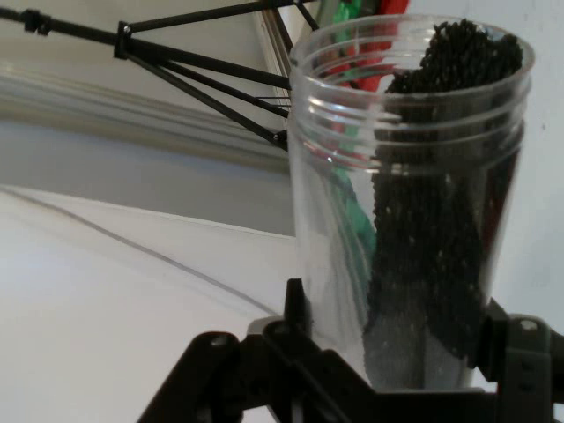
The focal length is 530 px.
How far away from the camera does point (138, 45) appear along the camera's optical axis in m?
0.930

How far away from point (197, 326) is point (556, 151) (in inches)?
21.28

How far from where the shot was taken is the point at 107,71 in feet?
4.653

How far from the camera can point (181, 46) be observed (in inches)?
70.82

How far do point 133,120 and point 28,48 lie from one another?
45.4 centimetres

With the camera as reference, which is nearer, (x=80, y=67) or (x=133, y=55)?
(x=133, y=55)

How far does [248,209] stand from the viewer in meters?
1.094

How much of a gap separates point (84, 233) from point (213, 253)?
0.711ft

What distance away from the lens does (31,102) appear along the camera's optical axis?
113.5 cm

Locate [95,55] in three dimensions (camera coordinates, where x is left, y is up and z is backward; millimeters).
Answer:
(510, 428, -1474)

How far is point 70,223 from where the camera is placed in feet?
2.931

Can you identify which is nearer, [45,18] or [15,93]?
[45,18]

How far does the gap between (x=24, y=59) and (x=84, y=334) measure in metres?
0.895

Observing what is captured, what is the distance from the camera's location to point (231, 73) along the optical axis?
980mm

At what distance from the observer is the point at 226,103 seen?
4.628ft

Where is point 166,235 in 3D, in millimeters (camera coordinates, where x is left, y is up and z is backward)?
(203, -43, -943)

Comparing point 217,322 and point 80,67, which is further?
point 80,67
